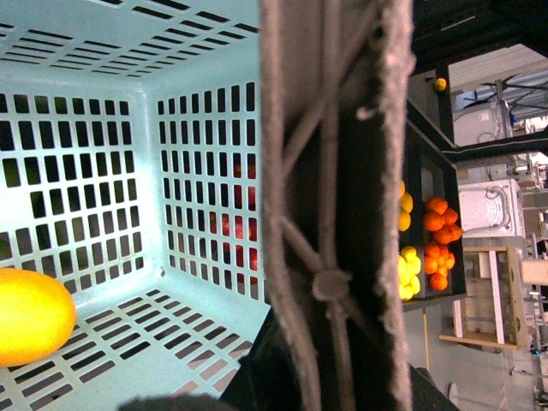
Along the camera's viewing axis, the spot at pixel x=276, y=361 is 6 centimetres out.
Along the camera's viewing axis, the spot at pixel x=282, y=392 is 6 centimetres out.
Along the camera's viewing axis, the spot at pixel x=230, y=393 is 6 centimetres out.
